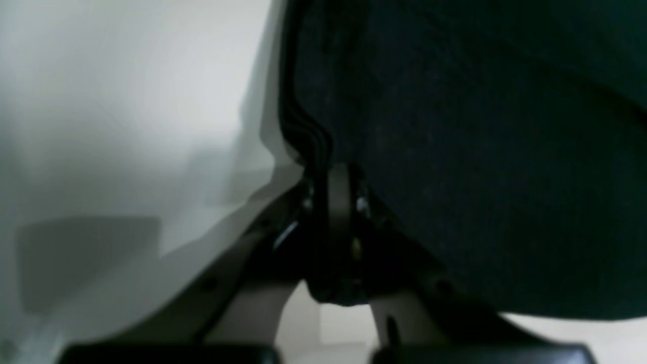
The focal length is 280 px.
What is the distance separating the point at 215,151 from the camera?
0.116 meters

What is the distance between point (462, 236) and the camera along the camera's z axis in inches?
5.40

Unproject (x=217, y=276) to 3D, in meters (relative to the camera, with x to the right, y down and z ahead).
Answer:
(-0.026, 0.022, 0.064)

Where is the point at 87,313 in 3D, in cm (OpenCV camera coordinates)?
(-9.8, 5.2, 11.0)

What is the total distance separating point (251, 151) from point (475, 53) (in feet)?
0.413

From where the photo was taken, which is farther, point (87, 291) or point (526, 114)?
point (526, 114)

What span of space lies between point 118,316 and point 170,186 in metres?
0.057

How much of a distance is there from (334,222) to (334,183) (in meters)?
0.014

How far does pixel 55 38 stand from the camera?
0.105 meters

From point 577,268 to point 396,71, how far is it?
5.83 inches

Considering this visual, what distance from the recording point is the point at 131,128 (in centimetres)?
11.0

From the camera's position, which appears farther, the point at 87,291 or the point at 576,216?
the point at 576,216

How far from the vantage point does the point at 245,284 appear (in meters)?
0.063

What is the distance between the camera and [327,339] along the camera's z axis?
0.417 ft

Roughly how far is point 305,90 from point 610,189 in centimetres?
18.7

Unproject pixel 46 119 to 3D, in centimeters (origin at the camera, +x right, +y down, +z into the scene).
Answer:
(-11.1, -2.6, 10.5)

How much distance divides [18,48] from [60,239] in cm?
7.5

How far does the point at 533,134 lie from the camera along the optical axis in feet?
0.506

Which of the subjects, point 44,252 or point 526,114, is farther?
point 526,114

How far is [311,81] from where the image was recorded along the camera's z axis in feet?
0.374

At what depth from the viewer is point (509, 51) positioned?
14.8cm
